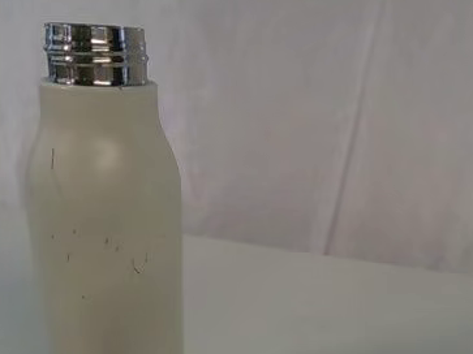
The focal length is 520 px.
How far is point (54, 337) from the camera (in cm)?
23.0
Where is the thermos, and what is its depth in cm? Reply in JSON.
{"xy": [106, 258], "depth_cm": 21.3}
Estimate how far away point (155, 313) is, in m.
0.233
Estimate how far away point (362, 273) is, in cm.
53.4
